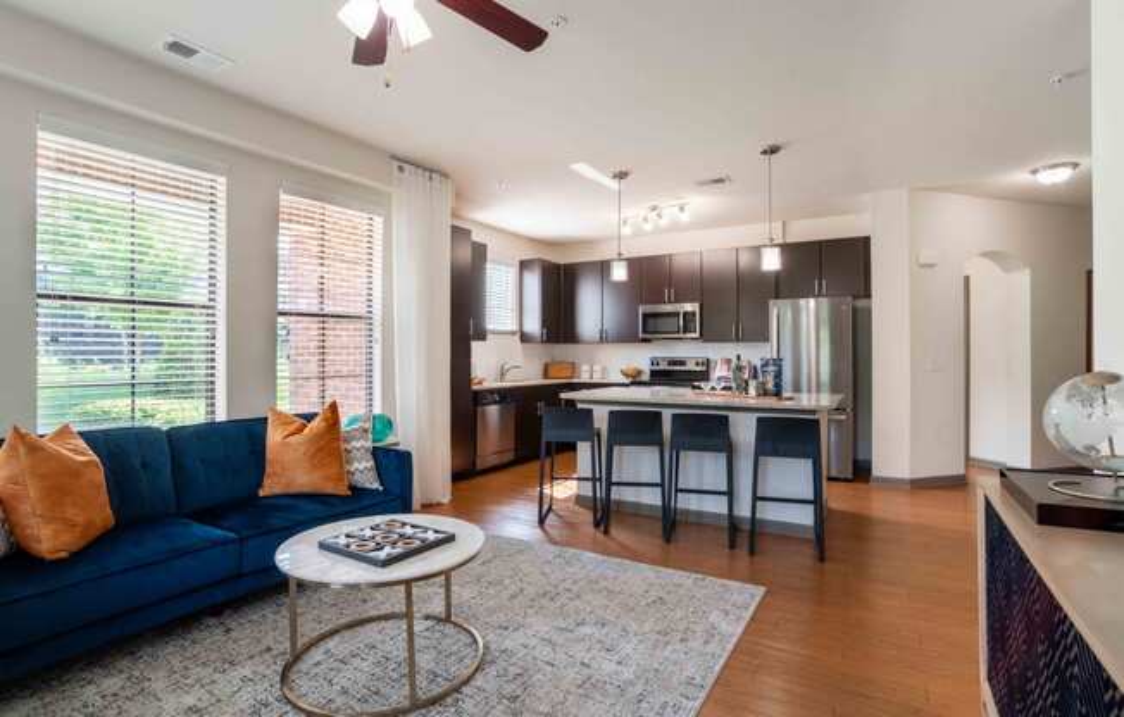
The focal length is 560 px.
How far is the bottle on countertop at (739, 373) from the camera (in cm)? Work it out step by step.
Edge pixels: (739, 353), (739, 393)
Real size: about 30.3 cm
Size in pixels = 393 - 353 = 40 px
Depth = focal length * real size / size in pixels = 560 * 30.3 / 40 = 424.2 cm
